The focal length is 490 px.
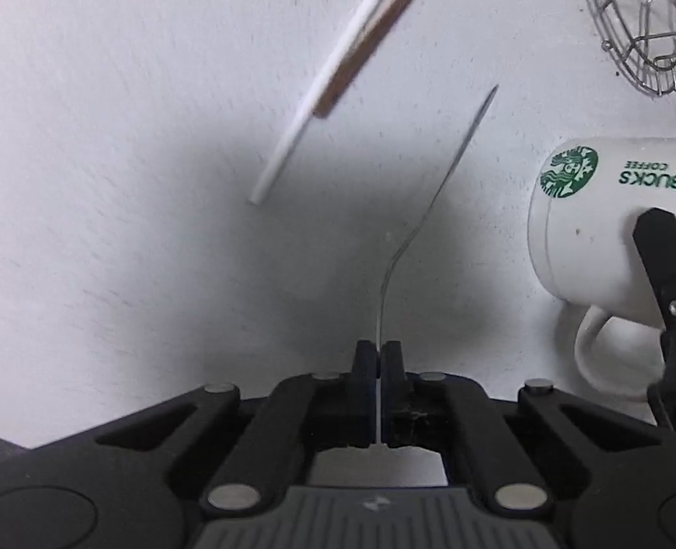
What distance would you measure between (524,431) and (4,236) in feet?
0.442

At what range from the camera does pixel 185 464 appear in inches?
2.75

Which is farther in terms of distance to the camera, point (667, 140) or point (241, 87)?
point (667, 140)

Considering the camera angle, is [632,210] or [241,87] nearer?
[241,87]

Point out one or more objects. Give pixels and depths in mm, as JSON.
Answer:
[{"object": "white chopstick", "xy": [360, 19], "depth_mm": 148}, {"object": "thin metal utensil", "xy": [439, 190], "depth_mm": 181}]

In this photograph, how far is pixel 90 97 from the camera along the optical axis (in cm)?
11.5

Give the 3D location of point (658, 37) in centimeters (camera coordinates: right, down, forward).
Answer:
(20.8, -15.3, 24.2)

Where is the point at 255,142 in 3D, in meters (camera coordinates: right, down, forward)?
(-0.025, -0.039, 0.142)

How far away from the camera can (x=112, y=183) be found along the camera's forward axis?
124 millimetres

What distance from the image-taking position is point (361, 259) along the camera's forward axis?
6.69 inches

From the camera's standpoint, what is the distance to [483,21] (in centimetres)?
17.4

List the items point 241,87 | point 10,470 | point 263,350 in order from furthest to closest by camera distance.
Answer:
point 263,350
point 241,87
point 10,470

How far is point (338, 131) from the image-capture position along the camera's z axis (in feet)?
0.507

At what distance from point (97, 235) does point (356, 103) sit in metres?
0.092

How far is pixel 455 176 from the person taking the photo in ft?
0.600

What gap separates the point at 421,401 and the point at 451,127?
115 millimetres

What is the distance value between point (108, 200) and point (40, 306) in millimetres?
36

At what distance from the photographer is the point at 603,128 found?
0.751 ft
